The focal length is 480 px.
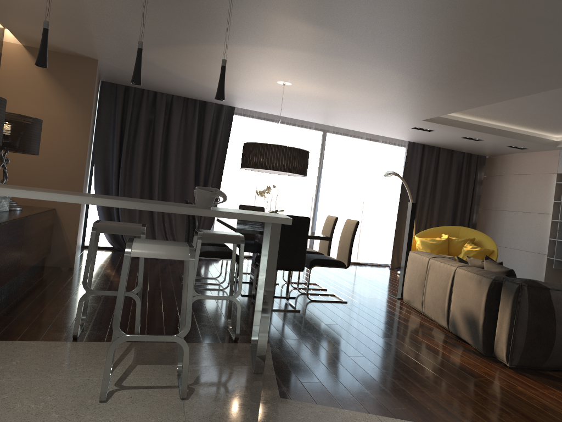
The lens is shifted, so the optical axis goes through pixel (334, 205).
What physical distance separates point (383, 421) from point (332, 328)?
1.84 metres

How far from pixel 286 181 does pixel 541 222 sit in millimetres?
4549

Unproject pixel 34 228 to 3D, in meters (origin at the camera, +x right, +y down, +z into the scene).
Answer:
(-2.93, 0.22, 4.72)

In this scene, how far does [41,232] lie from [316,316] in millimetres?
3029

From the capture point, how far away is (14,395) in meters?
2.37

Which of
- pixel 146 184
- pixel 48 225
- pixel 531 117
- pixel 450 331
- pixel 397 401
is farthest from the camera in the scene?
pixel 146 184

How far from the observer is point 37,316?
369cm

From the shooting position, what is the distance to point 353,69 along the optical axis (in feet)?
16.0

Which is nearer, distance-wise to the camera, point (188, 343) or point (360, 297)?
point (188, 343)

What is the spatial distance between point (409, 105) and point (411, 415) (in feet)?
14.1

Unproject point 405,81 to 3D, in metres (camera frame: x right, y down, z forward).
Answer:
(0.75, -1.32, 5.11)

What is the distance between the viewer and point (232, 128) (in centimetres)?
832

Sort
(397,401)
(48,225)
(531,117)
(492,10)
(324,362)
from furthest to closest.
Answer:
1. (531,117)
2. (48,225)
3. (324,362)
4. (492,10)
5. (397,401)

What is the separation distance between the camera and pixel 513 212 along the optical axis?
9.10 metres

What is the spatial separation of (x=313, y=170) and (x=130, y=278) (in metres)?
4.23

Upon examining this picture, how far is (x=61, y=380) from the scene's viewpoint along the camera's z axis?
261cm

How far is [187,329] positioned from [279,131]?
21.1 feet

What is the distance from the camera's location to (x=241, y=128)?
8.39 meters

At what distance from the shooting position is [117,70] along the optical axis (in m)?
6.18

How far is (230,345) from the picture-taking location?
3.55 metres

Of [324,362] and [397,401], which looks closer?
[397,401]

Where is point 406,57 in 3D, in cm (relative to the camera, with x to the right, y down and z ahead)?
(65, -133, 433)

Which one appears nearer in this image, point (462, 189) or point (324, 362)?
point (324, 362)
